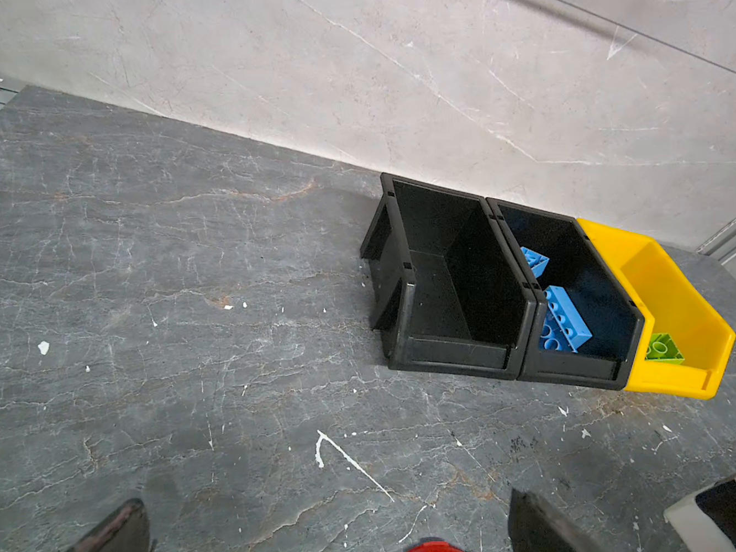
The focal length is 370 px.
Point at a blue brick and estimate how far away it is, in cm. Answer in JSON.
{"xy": [562, 308], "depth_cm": 39.6}
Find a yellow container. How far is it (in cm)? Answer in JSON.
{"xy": [676, 310], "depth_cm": 41.8}
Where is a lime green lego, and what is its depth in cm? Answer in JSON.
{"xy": [664, 352], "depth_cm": 38.7}
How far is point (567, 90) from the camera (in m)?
0.503
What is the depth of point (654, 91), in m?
0.508
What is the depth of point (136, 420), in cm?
24.8
